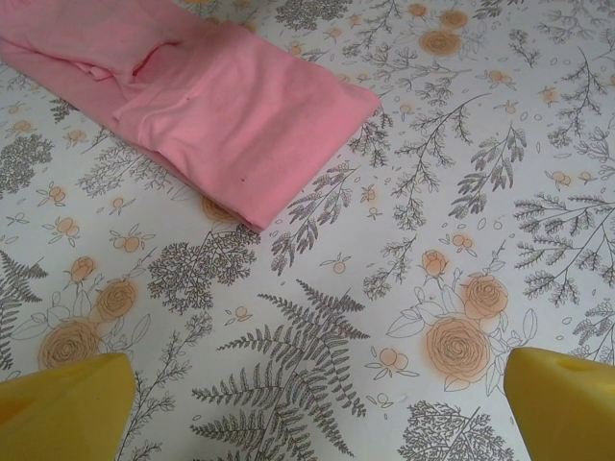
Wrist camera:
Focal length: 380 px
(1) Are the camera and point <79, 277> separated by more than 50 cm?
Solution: no
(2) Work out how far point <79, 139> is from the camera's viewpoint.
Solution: roughly 33 cm
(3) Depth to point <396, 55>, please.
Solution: roughly 36 cm
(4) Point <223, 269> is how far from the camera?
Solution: roughly 27 cm
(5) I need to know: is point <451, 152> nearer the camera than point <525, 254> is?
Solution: no
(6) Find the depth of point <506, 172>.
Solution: roughly 29 cm
